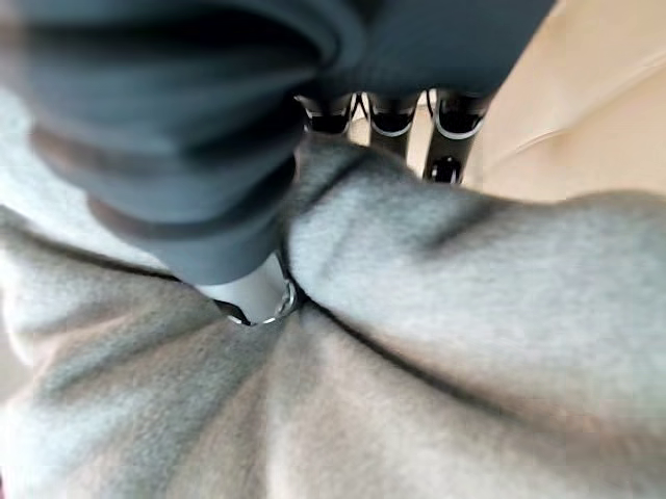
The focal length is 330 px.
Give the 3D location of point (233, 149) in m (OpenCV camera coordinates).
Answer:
(-0.014, -0.019, 0.055)

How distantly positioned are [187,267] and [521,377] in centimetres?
7.8

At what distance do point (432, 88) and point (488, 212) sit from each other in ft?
0.103

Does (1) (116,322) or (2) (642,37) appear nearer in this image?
(1) (116,322)

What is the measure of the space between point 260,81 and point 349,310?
0.182 ft

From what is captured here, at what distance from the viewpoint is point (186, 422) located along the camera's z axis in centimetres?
8.3

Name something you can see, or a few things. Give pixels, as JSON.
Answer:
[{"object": "cushion", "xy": [437, 344]}]

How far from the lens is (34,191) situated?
0.081 m

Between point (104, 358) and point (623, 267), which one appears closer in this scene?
point (623, 267)

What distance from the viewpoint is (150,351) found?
3.43 inches

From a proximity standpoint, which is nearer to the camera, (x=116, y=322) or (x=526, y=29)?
(x=526, y=29)

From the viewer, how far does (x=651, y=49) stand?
36.1 cm

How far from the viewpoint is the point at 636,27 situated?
14.85 inches

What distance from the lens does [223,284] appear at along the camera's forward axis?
8.0 centimetres

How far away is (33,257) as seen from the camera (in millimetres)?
89

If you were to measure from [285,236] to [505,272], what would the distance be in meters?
0.052

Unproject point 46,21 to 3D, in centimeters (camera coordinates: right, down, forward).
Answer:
(-3.1, -2.8, 3.7)

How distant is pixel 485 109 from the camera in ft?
0.350
